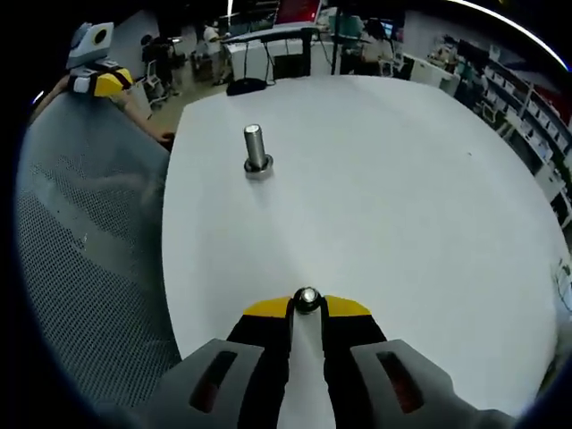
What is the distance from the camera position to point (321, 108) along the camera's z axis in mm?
352

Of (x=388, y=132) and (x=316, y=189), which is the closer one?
(x=316, y=189)

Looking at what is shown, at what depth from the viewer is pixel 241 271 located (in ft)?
0.559

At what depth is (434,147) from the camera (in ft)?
0.964

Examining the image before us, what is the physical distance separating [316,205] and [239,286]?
120 mm

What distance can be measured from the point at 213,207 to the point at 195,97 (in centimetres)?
377.8

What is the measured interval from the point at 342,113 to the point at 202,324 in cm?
41.4

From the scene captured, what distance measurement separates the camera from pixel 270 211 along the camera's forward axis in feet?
0.683

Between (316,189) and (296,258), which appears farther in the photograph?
(316,189)

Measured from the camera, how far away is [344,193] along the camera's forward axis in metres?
0.221

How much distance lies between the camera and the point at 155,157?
0.255m

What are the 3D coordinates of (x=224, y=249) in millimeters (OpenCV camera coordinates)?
(-76, 36, 182)

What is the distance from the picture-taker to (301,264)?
17.5cm

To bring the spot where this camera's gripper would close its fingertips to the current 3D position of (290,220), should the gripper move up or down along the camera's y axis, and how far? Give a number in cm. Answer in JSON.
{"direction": "up", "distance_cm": 4.9}

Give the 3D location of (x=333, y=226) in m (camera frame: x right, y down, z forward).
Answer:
(0.037, 0.012, 0.197)

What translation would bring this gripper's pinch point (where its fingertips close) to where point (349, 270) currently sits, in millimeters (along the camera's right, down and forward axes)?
(37, -2, 42)

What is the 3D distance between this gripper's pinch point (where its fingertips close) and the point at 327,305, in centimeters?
3.2

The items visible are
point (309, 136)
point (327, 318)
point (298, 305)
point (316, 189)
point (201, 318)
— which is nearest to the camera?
point (327, 318)

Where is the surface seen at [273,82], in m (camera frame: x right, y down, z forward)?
(-0.077, -0.398, 0.466)

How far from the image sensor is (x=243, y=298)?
155 mm

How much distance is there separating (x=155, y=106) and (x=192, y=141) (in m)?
4.639

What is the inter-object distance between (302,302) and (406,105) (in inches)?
22.00

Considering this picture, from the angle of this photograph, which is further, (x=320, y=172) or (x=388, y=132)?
(x=388, y=132)

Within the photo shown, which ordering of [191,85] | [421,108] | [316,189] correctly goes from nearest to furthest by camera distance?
[316,189] < [421,108] < [191,85]

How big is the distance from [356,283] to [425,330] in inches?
3.71

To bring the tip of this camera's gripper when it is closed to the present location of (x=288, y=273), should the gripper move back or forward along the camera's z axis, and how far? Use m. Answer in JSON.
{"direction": "forward", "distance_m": 0.042}

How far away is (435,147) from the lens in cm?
29.4
